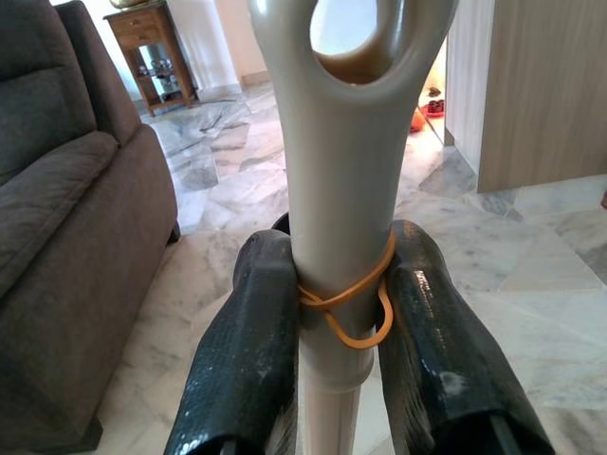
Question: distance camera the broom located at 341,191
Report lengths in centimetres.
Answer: Approximately 6.5 cm.

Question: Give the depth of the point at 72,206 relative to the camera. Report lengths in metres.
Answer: It's about 0.892 m away.

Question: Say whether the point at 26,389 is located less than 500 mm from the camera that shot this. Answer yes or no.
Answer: no

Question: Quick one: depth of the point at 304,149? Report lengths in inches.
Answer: It's roughly 2.5 in from the lens.

